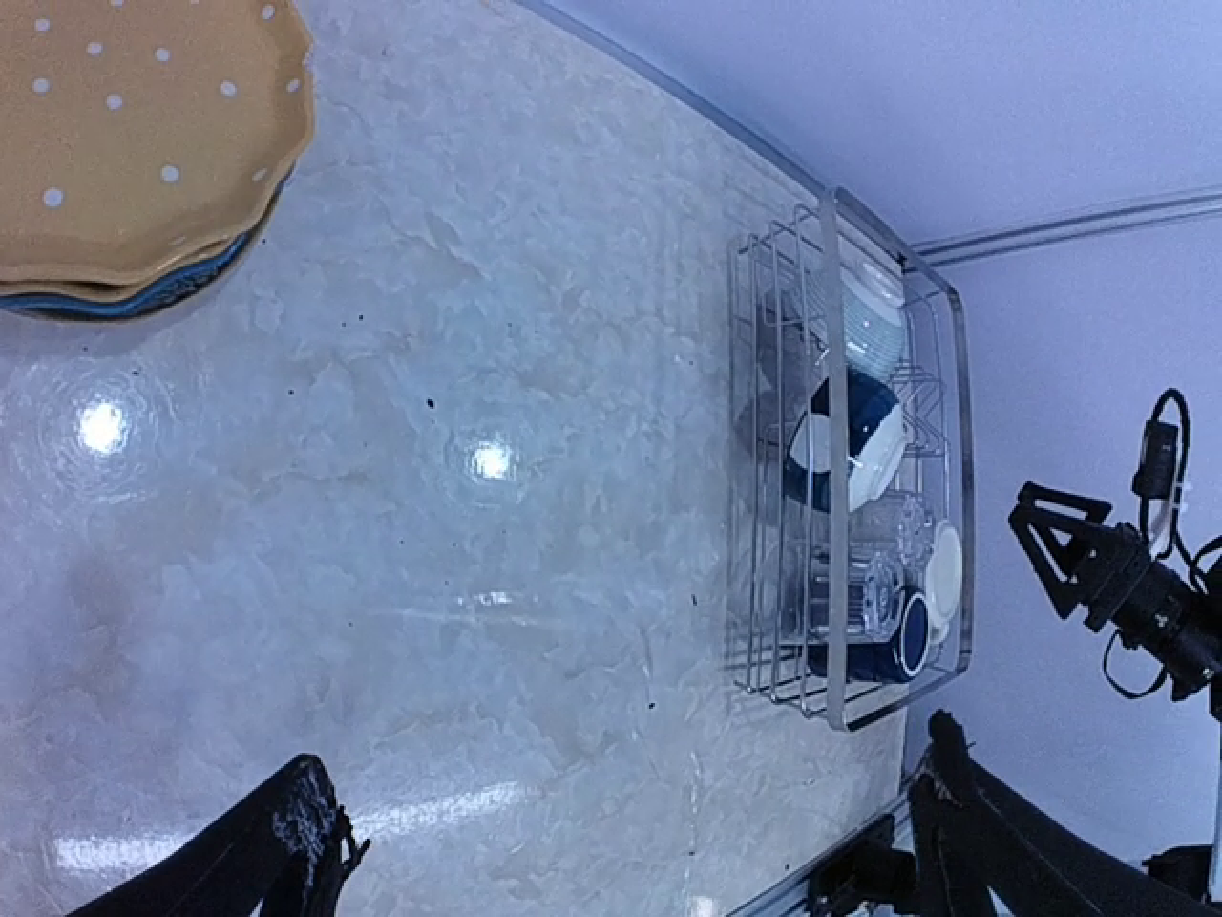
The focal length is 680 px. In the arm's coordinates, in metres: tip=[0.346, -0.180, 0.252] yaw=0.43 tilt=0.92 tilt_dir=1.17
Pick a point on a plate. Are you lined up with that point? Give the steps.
Plate: pixel (159, 115)
Going straight down, the gripper lands at: (242, 621)
Error right in the picture ≈ -0.068 m
Error up in the picture ≈ 0.196 m
Picture right, in the arm's axes = (cos(yaw), sin(yaw)) = (cos(0.43), sin(0.43)) = (0.909, 0.417)
Picture up, in the arm's axes = (-sin(yaw), cos(yaw)) = (-0.417, 0.909)
Move = error right * picture right + error up * picture up = -0.068 * (0.909, 0.417) + 0.196 * (-0.417, 0.909) = (-0.144, 0.150) m
New position = tip + move = (0.346, -0.180) + (-0.144, 0.150) = (0.202, -0.030) m
Distance to move = sqrt((-0.144)^2 + 0.150^2) = 0.208 m
Lined up (within 0.02 m)? 0.208 >= 0.02, so no
